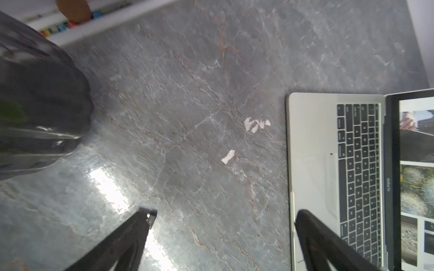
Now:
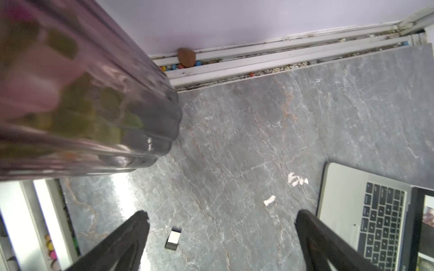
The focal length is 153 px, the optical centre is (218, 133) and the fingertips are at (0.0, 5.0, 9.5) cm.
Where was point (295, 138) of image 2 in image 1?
[242, 76]
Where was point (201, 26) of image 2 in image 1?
out of view
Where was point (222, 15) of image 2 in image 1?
out of view
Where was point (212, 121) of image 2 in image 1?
[122, 81]
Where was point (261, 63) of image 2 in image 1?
out of view
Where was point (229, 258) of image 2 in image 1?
[196, 233]
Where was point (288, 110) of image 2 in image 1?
[225, 42]
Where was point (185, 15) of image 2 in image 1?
out of view
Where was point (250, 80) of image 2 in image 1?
[161, 13]
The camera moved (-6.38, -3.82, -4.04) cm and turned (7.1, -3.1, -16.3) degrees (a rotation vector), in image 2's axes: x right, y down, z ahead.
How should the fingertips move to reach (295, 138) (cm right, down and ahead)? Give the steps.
Same point in image 1: (242, 76)
Lens distortion: small
With the camera's turn undone = (242, 76) rotated by (-7.1, 3.1, 16.3) degrees = (262, 106)
Parallax in x = 262 − 295 = -33 px
Pixels from centre = 262 − 218 = 44 px
Depth = (focal length × move right − pixels from centre × move ahead) / parallax = (153 × (-6.38) − 44 × (-4.04)) / (-33) = (-976.14 − (-177.76)) / (-33) = -798.38 / (-33) = 24.2 cm
Right of the camera = (x − centre x) × depth / focal length = (295 − 218) × 24.2 / 153 = 12.2 cm
Down from the camera = (y − centre y) × depth / focal length = (138 − 133) × 24.2 / 153 = 0.8 cm
Offset = (right, down, depth) − fingertips = (12.2, 0.8, 24.2) − (0.0, 5.0, 9.5) = (12.2, -4.2, 14.7) cm
Would closing now pinch that exact spot? no
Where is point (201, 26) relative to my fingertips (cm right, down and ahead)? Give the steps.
Same point in image 1: out of view, so can't triangulate
Estimated depth ≈ 19.1 cm
Right of the camera ≈ -2.2 cm
Down from the camera ≈ -12.5 cm
Offset = (right, down, depth) − fingertips = (-2.2, -12.5, 19.1) − (0.0, 5.0, 9.5) = (-2.2, -17.5, 9.6) cm
Would closing now pinch that exact spot? no
